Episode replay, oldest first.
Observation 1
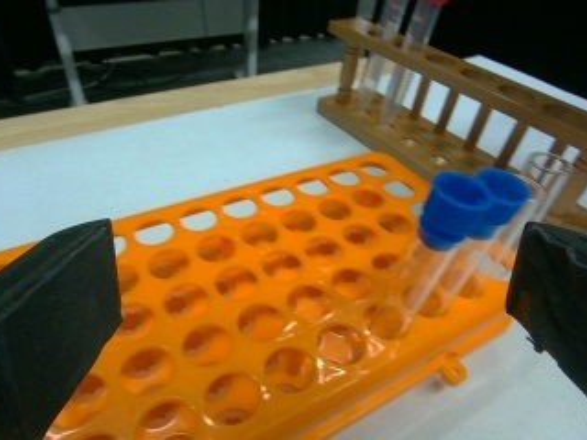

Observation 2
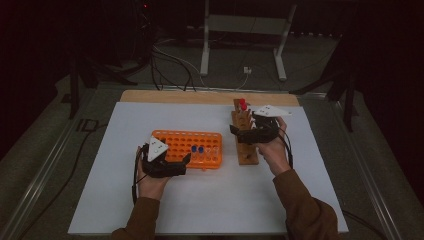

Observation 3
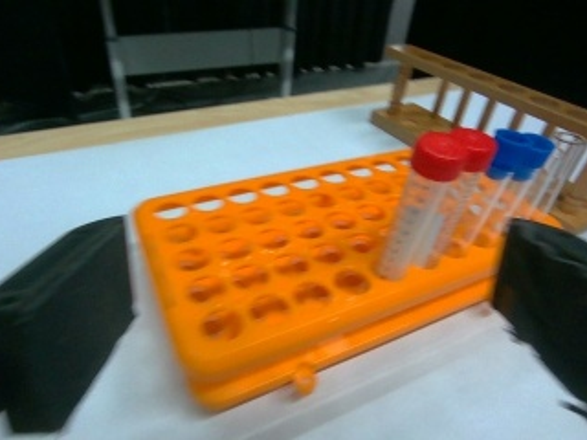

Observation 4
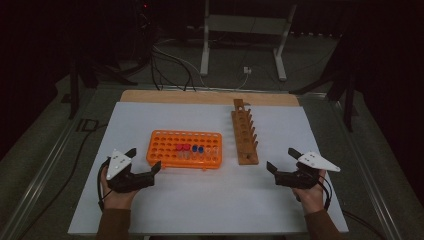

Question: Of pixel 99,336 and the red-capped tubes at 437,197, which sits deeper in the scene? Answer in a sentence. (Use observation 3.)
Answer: Comparing how far pixel 99,336 and the red-capped tubes at 437,197 are from the camera, the farther is the red-capped tubes at 437,197.

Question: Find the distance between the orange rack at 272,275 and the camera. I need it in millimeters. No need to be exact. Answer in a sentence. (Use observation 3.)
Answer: Relative to the camera, the orange rack at 272,275 sits at a depth of 195 mm.

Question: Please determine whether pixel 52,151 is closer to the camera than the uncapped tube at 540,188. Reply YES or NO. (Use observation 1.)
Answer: NO

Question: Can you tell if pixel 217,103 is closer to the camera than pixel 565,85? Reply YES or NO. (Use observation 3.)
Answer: NO

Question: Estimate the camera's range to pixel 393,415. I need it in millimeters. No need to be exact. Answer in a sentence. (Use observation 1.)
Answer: Measured from the camera, pixel 393,415 is 180 mm away.

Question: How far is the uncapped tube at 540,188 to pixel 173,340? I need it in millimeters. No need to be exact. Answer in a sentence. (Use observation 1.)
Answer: The straight-line distance between the uncapped tube at 540,188 and pixel 173,340 is 146 mm.

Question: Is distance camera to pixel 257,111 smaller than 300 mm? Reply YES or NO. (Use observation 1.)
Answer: NO

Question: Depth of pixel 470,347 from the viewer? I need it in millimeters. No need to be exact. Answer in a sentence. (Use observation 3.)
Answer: The camera is separated from pixel 470,347 by 231 mm.

